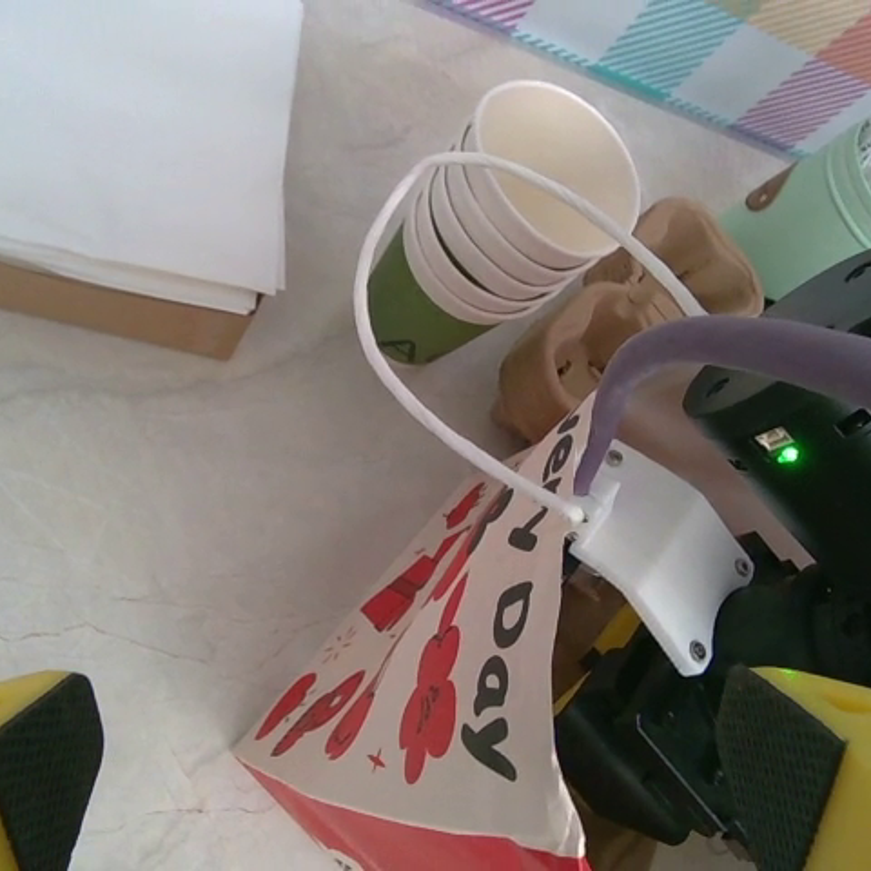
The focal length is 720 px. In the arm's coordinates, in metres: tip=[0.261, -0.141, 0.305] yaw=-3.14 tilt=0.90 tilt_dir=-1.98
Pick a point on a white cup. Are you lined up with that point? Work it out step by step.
White cup: pixel (536, 126)
Spot straight below the gripper: (130, 699)
Error right in the picture ~ 0.127 m
Error up in the picture ~ 0.247 m
Picture right, in the arm's axes = (cos(yaw), sin(yaw)) = (cos(-3.14), sin(-3.14)) = (-1.000, -0.002)
Picture up, in the arm's axes = (-sin(yaw), cos(yaw)) = (0.002, -1.000)
Move = error right * picture right + error up * picture up = 0.127 * (-1.000, -0.002) + 0.247 * (0.002, -1.000) = (-0.127, -0.247) m
Target = tip + move = (0.261, -0.141) + (-0.127, -0.247) = (0.134, -0.388) m
Length of the move = sqrt((-0.127)**2 + (-0.247)**2) = 0.278 m
Lined up (within 0.02 m)? 0.278 >= 0.02, so no
